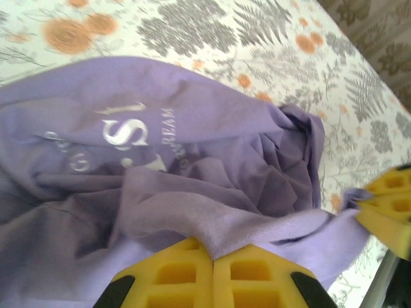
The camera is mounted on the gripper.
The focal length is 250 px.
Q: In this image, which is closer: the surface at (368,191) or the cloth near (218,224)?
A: the cloth near (218,224)
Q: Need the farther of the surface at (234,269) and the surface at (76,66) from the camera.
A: the surface at (76,66)
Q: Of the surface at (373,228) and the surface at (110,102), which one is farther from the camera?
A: the surface at (110,102)
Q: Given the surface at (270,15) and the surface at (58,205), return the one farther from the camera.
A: the surface at (270,15)
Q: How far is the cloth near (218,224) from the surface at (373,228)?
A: 13.3 centimetres
